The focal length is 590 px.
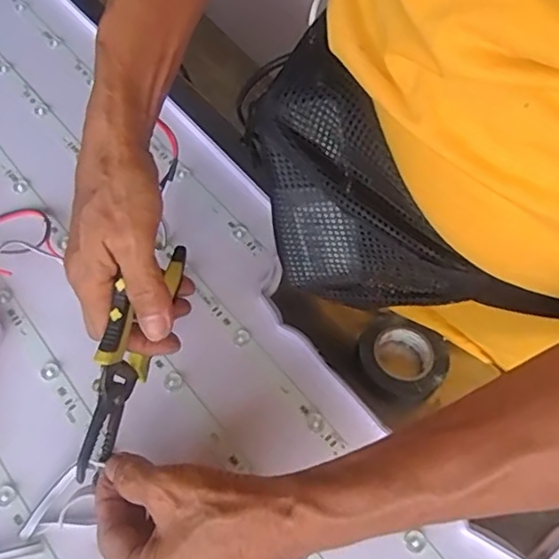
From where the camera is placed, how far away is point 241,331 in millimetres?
451

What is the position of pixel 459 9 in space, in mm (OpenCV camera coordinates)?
(73, -110, 246)

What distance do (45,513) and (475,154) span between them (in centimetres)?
32.7

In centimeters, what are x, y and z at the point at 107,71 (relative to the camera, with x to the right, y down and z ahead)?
(-10.2, -12.3, 34.3)

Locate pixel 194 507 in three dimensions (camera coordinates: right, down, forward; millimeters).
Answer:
(-44, 114, 296)

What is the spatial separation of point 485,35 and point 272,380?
0.883 ft

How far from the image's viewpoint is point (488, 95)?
266 mm

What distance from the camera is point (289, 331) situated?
451mm

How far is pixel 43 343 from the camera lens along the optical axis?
436mm

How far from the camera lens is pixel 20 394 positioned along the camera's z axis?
414mm

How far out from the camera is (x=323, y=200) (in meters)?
0.373

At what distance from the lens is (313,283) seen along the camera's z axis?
15.85 inches

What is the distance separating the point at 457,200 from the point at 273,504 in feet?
0.582

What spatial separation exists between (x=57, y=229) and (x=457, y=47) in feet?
1.161

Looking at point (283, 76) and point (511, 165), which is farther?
point (283, 76)

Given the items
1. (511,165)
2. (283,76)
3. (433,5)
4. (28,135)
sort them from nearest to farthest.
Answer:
(433,5) → (511,165) → (283,76) → (28,135)

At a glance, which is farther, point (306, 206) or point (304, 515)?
point (306, 206)

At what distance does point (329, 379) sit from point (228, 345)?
7.8cm

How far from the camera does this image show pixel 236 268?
0.485 metres

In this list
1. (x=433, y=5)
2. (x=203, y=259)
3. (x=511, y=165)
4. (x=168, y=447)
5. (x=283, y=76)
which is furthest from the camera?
(x=203, y=259)

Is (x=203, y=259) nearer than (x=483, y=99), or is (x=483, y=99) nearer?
(x=483, y=99)

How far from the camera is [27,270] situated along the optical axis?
0.465m

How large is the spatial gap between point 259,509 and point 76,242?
0.179 meters
